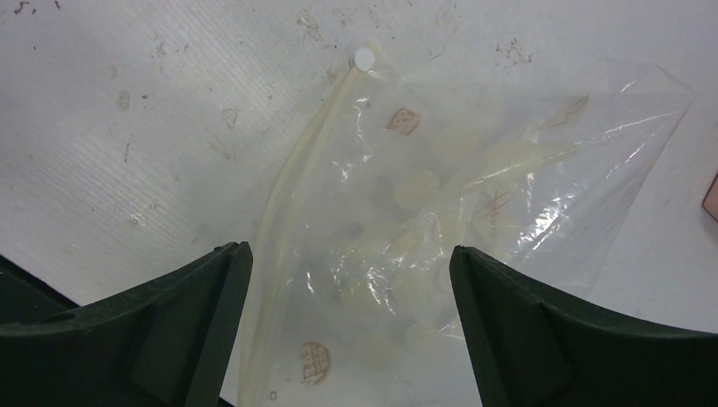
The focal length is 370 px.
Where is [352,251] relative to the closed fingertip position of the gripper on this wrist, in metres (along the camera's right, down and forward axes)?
(0.000, 0.019, 0.131)

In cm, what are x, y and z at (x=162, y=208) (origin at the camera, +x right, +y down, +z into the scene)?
(-12.2, 0.3, 23.0)

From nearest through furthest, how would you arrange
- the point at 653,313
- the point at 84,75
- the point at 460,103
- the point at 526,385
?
the point at 526,385
the point at 84,75
the point at 460,103
the point at 653,313

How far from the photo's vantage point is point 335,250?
27.6 centimetres

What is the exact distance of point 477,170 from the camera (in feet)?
1.01

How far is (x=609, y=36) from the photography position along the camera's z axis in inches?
13.19

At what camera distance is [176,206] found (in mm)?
232

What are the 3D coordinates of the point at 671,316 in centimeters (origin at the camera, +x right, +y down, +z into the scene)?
(38.4, 13.9, 44.3)

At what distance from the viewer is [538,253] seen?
0.34m

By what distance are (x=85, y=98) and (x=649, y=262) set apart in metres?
0.54

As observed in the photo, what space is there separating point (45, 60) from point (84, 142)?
0.05 meters

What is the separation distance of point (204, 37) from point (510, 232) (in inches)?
11.25

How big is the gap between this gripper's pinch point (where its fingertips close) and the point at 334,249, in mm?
127

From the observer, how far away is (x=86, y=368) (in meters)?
0.06

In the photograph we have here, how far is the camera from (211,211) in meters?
0.24

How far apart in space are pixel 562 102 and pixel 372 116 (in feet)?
0.61

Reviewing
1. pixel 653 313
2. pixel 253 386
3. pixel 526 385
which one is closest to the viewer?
pixel 526 385

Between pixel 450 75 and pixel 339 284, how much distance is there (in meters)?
0.18

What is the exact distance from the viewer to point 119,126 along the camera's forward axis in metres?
0.21

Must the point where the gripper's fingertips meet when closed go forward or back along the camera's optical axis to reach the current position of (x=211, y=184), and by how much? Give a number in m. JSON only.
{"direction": "forward", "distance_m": 0.088}

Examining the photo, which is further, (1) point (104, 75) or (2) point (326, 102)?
(2) point (326, 102)

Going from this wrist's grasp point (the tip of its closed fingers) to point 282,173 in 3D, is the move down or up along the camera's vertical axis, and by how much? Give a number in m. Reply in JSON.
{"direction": "up", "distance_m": 0.038}

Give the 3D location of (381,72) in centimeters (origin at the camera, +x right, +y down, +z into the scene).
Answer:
(1.8, -9.4, 26.4)

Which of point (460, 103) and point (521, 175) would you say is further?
point (521, 175)

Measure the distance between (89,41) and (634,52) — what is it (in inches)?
17.54

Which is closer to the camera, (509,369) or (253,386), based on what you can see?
(509,369)

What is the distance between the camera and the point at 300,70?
24.5cm
